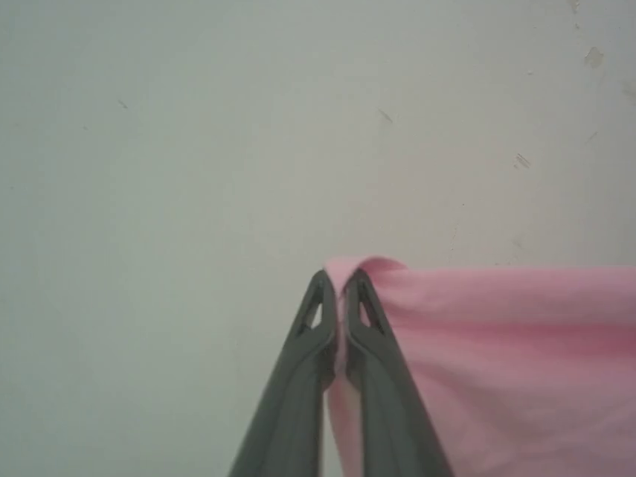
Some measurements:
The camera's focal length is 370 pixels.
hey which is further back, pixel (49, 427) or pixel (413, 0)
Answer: pixel (49, 427)
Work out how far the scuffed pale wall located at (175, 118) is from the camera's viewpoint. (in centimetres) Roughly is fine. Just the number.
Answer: 31
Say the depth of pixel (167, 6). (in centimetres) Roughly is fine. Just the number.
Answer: 30
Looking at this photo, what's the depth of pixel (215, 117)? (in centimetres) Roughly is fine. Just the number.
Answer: 31
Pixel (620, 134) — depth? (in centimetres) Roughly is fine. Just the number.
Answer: 30
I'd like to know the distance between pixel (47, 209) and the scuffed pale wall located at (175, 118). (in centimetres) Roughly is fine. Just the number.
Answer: 12
